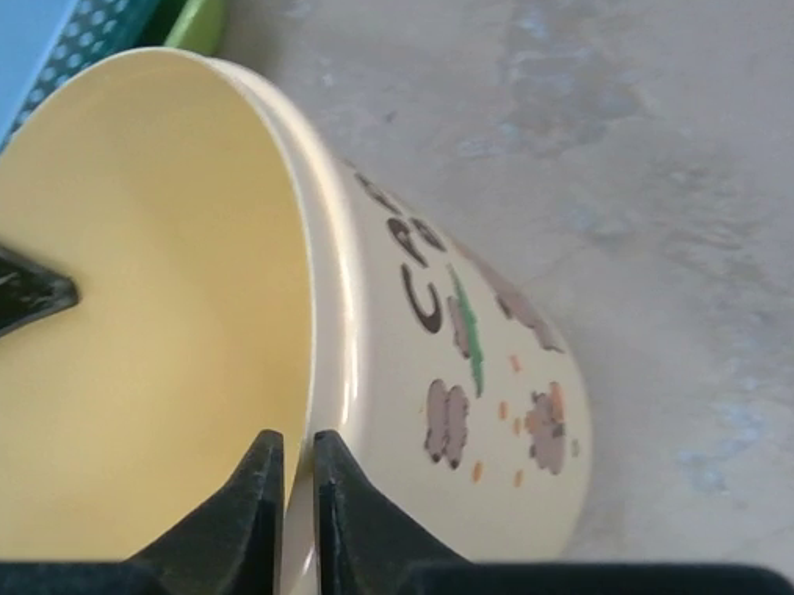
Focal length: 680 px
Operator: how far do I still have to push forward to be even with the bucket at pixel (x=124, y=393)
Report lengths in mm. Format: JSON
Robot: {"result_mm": 106}
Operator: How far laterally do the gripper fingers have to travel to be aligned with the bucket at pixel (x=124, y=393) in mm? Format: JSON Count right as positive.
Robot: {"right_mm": -81}
